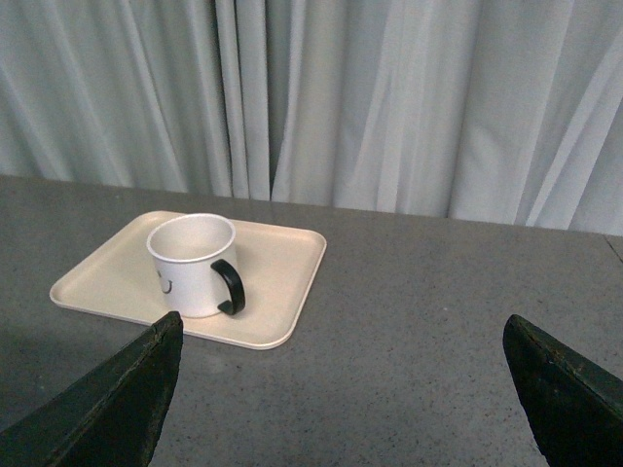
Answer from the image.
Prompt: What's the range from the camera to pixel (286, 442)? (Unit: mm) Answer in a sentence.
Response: Pixel (286, 442) has a depth from the camera of 322 mm.

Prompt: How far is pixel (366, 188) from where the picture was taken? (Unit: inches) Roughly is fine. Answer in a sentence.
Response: The camera sees pixel (366, 188) at a depth of 25 in.

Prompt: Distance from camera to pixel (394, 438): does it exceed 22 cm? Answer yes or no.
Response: Yes.

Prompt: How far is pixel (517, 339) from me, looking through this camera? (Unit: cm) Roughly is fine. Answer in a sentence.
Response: The estimated depth of pixel (517, 339) from the camera is 9 cm.

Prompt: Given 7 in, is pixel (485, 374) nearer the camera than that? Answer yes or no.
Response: No.

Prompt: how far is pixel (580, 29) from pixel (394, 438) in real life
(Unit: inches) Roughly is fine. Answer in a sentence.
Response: From pixel (394, 438) to pixel (580, 29) it is 19 in.

